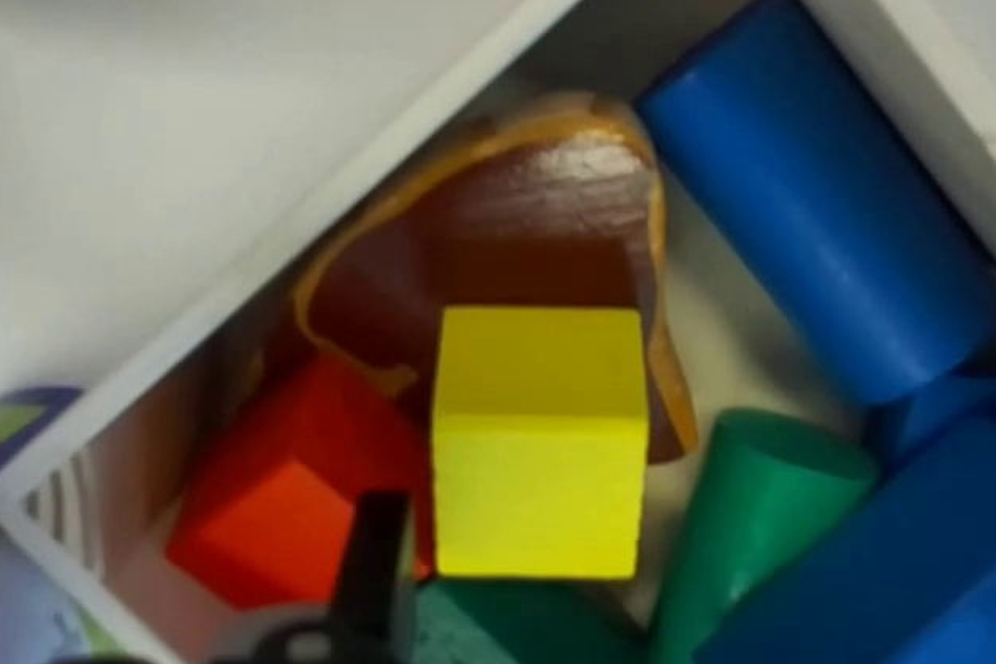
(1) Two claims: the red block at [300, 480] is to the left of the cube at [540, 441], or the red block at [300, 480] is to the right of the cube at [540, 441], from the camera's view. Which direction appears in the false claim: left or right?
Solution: Right
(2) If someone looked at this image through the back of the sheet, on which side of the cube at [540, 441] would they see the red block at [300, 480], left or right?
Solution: Right
